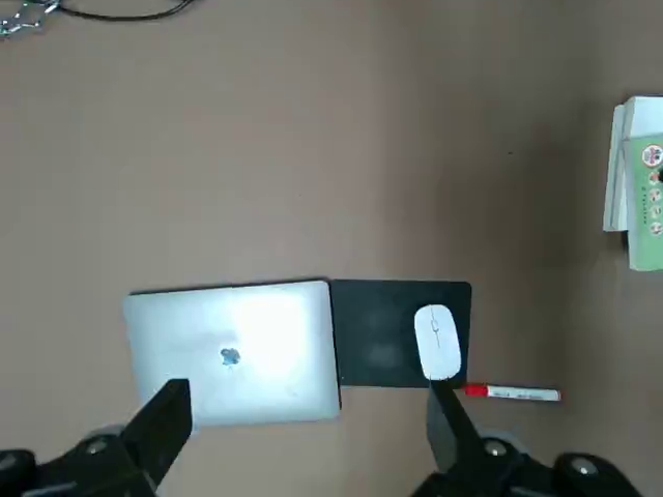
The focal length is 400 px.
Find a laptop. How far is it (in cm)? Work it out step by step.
Pixel: (252, 347)
Edges: (133, 364), (333, 349)
Size in the image = √((333 - 133)² + (364 - 349)²) = 201 px
Real size ≈ 30.3 cm
Depth = focal length × real size / size in the image = 400 × 30.3 / 201 = 60.3 cm
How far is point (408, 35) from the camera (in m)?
0.546
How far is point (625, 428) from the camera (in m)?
0.603
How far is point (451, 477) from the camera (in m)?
0.079
